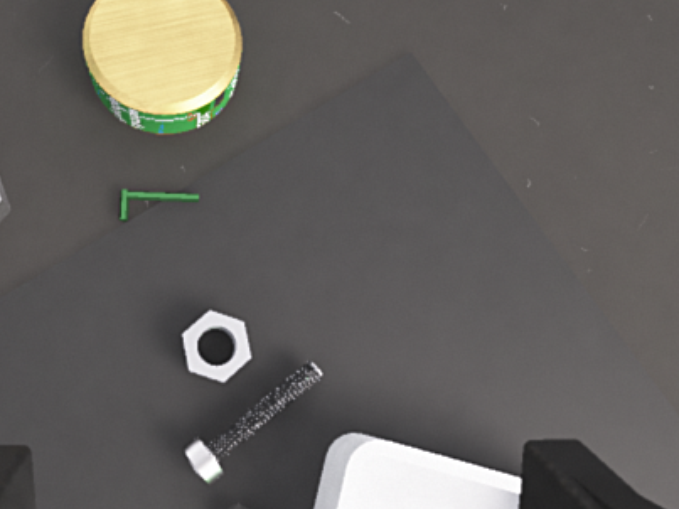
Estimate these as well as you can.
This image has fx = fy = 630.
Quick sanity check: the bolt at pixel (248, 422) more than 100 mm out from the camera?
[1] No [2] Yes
2
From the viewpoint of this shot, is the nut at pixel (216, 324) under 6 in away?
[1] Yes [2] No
2
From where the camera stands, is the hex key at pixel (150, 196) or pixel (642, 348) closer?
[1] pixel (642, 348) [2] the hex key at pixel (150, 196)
2
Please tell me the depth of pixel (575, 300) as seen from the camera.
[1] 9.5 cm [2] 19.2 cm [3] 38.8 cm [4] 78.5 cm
3
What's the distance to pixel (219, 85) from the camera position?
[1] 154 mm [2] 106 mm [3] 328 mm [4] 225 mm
3
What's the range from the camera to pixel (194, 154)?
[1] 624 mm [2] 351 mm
2
